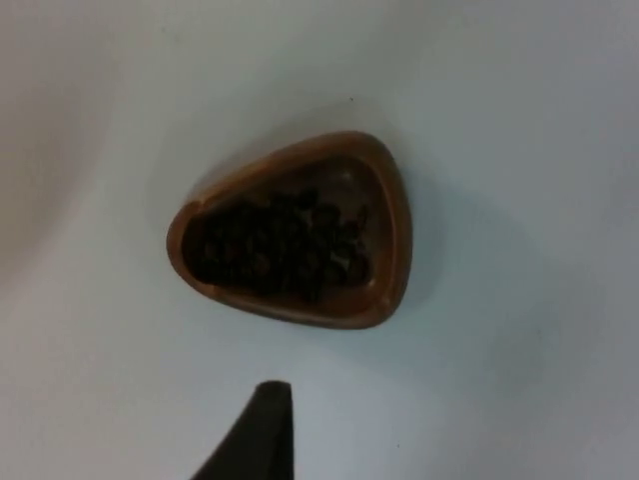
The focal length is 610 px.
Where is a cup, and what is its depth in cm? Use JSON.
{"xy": [394, 229], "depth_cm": 23.0}
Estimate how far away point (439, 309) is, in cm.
25.6
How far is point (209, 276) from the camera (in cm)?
24.3
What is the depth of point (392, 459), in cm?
26.3
